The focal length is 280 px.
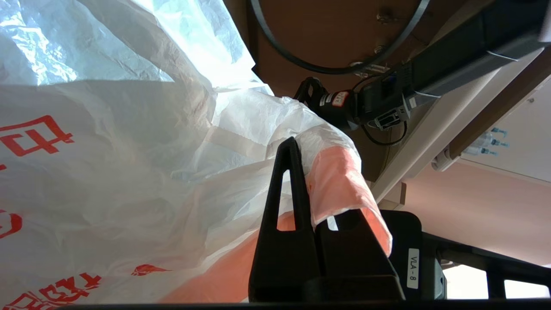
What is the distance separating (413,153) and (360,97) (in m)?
0.419

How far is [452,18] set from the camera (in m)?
0.794

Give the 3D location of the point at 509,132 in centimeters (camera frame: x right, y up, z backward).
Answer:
(95.2, 10.4, -113.8)

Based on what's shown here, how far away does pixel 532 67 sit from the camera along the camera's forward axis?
0.893 metres

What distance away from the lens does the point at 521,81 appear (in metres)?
0.929

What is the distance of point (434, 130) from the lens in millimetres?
748

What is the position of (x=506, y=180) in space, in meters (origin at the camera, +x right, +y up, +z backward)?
(1.099, -0.108, -1.331)

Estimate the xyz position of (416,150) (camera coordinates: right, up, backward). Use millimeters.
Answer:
(417, 22, -835)

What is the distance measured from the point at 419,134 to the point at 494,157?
75.1 centimetres

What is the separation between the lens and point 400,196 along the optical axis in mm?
1592

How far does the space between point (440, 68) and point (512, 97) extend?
0.794 meters

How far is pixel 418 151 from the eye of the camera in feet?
2.747

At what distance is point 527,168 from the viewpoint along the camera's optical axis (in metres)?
1.247

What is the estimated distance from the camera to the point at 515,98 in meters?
0.949

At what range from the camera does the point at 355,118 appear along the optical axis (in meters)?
0.535
